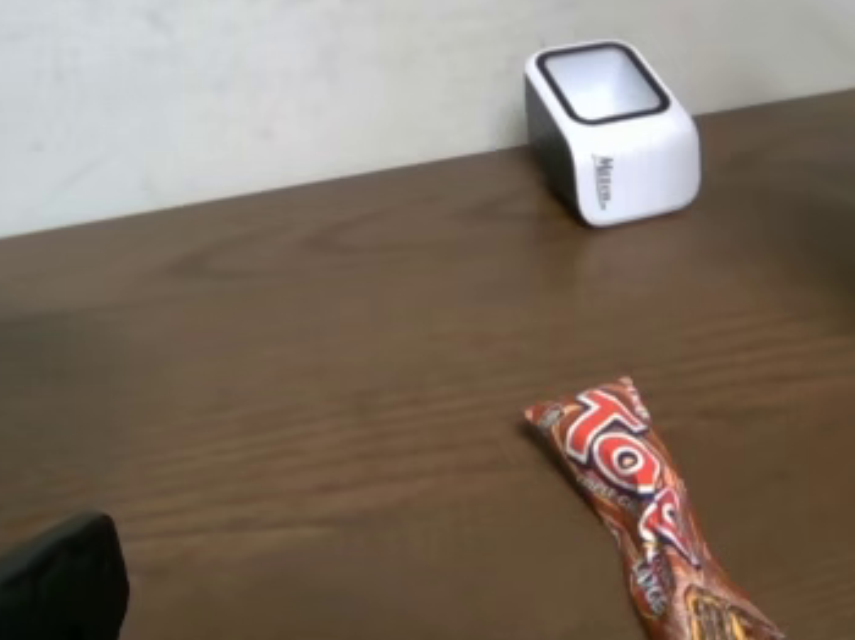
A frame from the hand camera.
the white barcode scanner fingertip range: 16.8 inches
